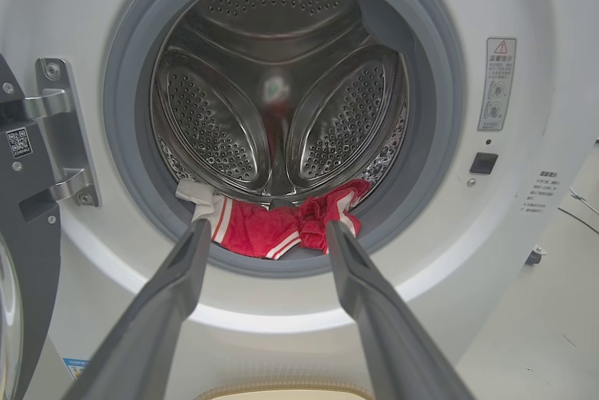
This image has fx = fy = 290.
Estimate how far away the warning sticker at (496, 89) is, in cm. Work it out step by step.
Physical size ≈ 7.8 cm
Endpoints: (492, 131), (502, 37)
Size in pixels = √((502 - 492)² + (131 - 37)²) = 95 px
Distance from the camera = focal length · physical size / size in pixels = 290 · 7.8 / 95 = 23.8 cm
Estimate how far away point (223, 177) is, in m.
0.679
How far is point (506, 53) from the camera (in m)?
0.230
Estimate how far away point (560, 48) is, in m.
0.215
